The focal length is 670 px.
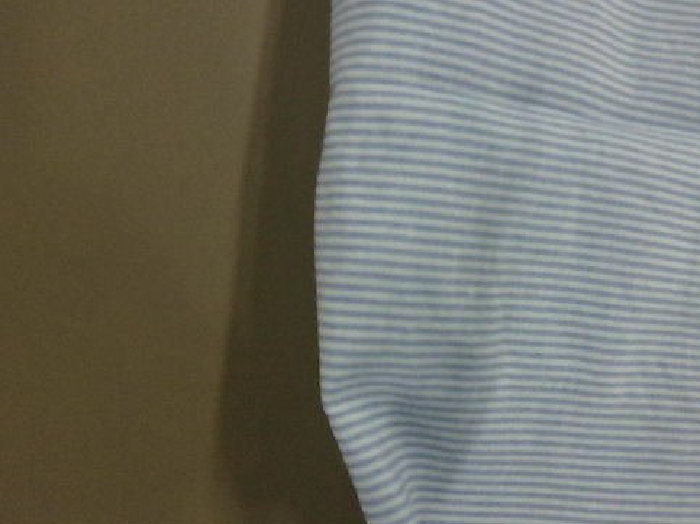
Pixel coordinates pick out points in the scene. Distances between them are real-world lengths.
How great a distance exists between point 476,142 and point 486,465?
0.073 m

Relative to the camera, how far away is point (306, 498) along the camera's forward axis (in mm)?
160

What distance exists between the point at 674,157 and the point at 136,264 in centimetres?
13.4

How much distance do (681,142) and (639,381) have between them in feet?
0.202

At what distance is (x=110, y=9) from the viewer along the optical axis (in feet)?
0.502

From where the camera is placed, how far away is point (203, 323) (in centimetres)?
15.6

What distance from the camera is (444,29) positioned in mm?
148

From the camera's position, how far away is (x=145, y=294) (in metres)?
0.154

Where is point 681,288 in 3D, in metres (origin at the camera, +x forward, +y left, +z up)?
(0.167, -0.083, -0.007)

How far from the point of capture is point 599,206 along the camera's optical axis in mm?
161

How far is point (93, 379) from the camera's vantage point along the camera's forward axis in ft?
0.498

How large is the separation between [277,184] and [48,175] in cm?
5.0

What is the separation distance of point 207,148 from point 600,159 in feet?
0.307

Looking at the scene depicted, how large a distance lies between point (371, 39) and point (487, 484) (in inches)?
4.03

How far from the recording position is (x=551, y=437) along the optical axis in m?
0.157

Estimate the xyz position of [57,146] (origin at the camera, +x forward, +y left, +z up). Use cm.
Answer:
(15.1, 6.5, 2.5)

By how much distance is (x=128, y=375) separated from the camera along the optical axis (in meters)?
0.153

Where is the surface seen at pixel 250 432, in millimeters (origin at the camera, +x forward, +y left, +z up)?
(158, 23, -40)
